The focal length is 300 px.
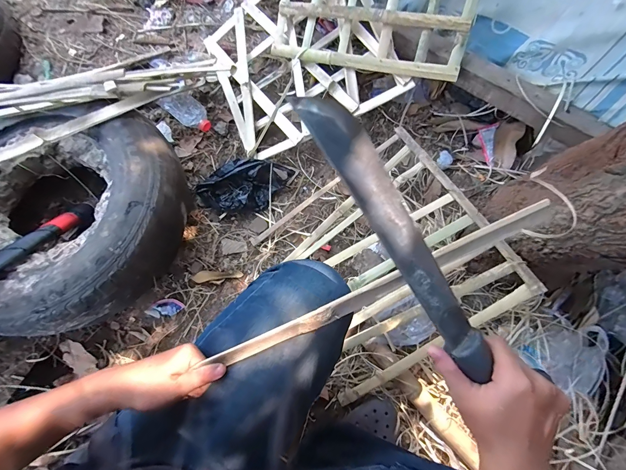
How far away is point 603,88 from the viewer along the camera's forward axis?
2.236ft

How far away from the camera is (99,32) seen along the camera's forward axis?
43.26 inches

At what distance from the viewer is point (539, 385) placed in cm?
25.7

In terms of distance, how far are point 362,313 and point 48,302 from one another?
64.6cm

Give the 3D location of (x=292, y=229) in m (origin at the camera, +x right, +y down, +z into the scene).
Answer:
(-0.059, -0.016, 0.841)

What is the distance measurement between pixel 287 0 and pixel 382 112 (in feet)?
1.408

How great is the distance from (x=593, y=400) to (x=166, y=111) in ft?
4.614

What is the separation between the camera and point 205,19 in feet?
3.778

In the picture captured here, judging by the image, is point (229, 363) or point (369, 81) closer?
point (229, 363)

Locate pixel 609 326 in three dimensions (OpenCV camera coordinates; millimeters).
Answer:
(717, 221, 722)

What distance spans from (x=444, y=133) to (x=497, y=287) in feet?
1.619

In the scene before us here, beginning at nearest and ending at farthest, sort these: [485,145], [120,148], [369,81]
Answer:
[120,148]
[485,145]
[369,81]

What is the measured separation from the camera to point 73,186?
0.849m

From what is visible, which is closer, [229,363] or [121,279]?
[229,363]

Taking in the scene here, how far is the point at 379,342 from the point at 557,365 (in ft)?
1.411

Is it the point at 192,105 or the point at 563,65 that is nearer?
the point at 563,65

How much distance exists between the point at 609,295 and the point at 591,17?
0.660 metres

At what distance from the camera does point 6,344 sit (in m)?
0.804

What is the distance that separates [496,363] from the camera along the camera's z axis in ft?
0.894

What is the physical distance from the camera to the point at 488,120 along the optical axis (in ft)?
2.996

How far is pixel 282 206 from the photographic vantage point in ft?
2.858

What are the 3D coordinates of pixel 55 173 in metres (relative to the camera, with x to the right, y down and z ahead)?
(-0.688, -0.163, 0.795)

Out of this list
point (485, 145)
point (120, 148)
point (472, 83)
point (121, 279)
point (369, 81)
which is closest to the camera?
point (121, 279)
